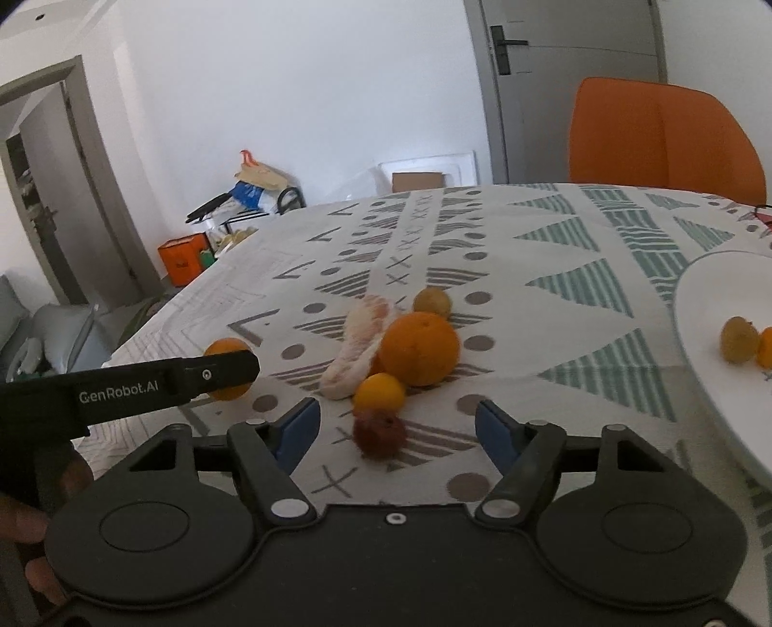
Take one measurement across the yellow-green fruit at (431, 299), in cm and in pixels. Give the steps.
True size ≈ 2.5 cm
Edge pixels: (415, 296), (452, 305)
Size in pixels = √((452 − 415)² + (305 − 296)²) = 38 px
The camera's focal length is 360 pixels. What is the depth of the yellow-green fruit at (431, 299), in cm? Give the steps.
Depth = focal length × true size ÷ size in pixels = 360 × 2.5 ÷ 38 = 23.7 cm
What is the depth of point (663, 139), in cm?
51.8
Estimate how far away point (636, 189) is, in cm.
37.4
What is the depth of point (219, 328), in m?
0.291
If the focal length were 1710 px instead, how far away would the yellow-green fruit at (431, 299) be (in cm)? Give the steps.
Depth = focal length × true size ÷ size in pixels = 1710 × 2.5 ÷ 38 = 112.5 cm
